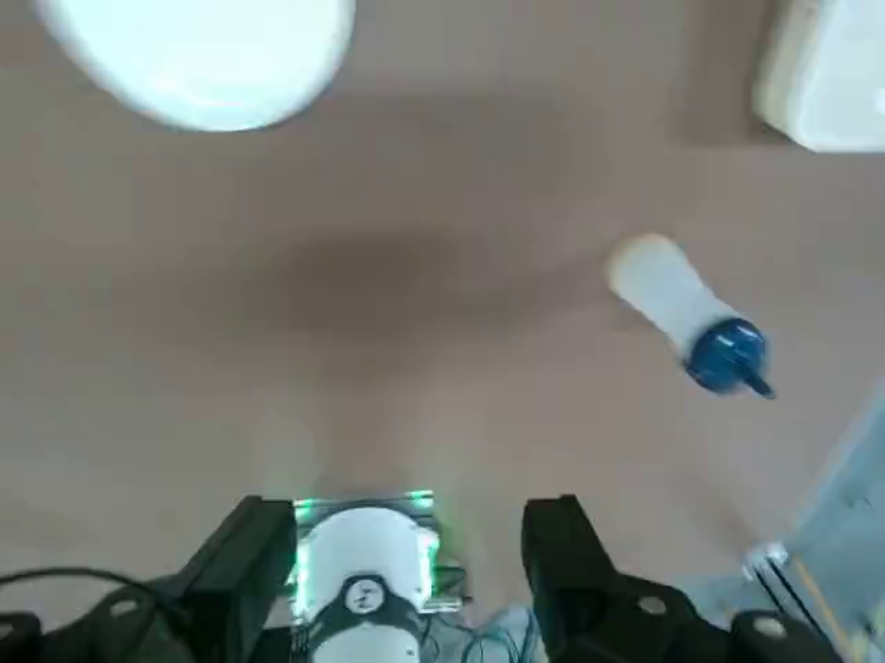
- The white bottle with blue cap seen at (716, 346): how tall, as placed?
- about 17.2 centimeters
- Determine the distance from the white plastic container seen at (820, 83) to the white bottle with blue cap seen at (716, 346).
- about 21.0 centimeters
